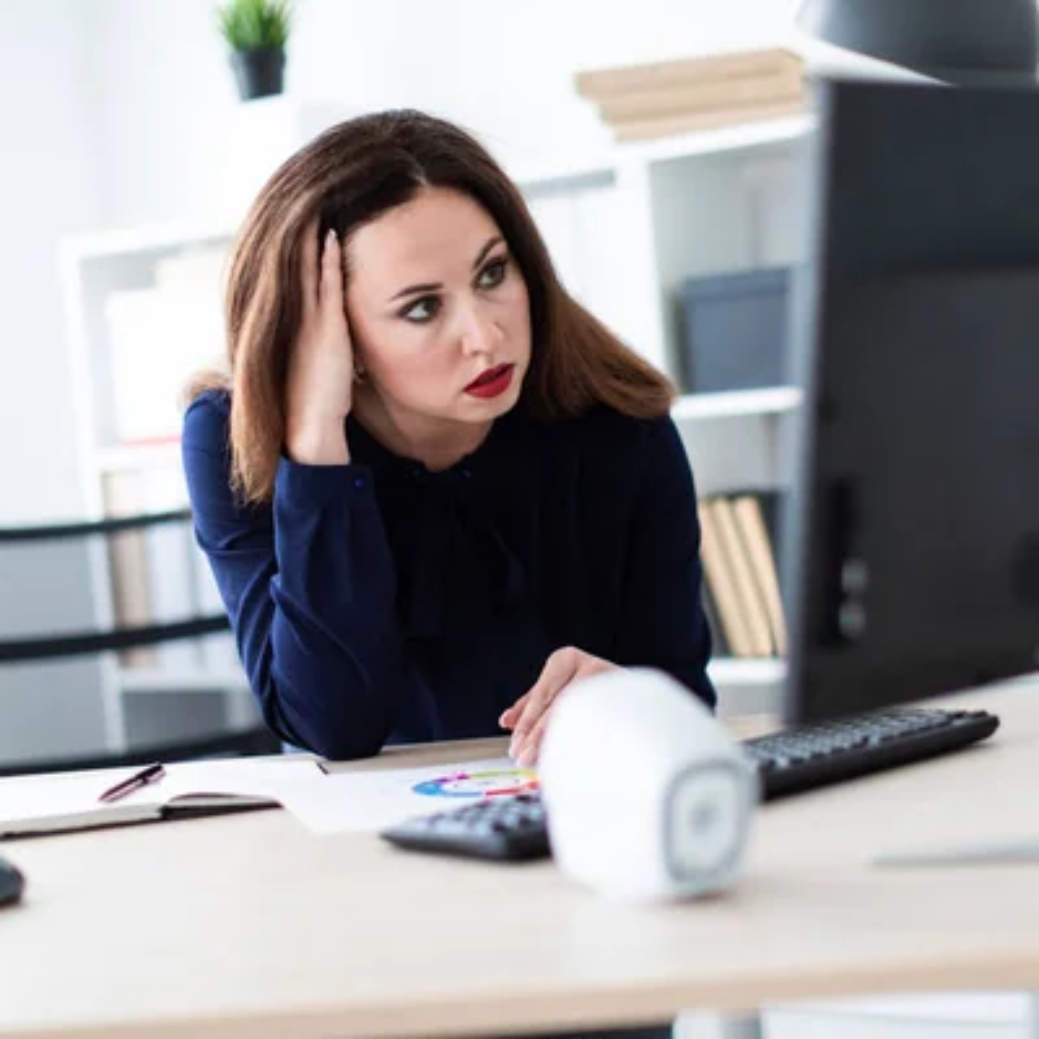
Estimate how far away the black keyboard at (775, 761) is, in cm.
108.0
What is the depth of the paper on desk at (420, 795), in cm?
117.3
